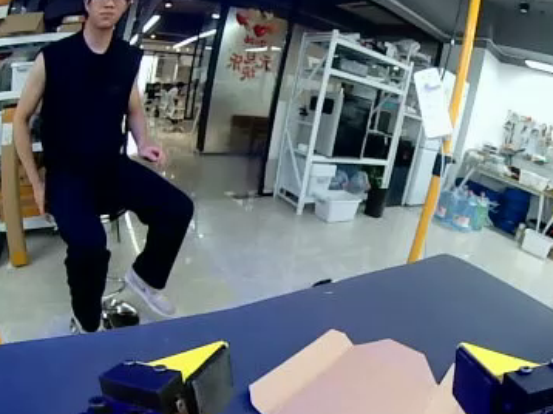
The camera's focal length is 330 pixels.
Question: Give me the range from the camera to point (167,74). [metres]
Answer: 4.606 m from the camera.

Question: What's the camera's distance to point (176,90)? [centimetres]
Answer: Roughly 455.6 cm.

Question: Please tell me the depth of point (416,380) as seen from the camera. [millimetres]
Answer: It's about 358 mm away.

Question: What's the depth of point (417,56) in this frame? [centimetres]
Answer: Looks like 354.5 cm.

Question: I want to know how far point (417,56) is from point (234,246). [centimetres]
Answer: Best guess: 322.0 cm.

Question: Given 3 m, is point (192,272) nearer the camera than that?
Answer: yes

